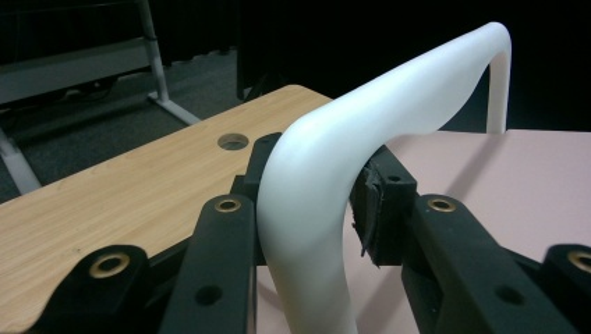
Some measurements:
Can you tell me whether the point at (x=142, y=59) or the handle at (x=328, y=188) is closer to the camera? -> the handle at (x=328, y=188)
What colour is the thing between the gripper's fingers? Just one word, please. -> White
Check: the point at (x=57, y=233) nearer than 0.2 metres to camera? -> no
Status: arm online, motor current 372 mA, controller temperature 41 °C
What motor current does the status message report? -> 372 mA
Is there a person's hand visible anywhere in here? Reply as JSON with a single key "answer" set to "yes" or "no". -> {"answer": "no"}
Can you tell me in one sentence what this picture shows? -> A black gripper has its fingers around a smooth, curved bar above a wood-look tabletop and a pale pink surface, with a dark carpeted room behind.
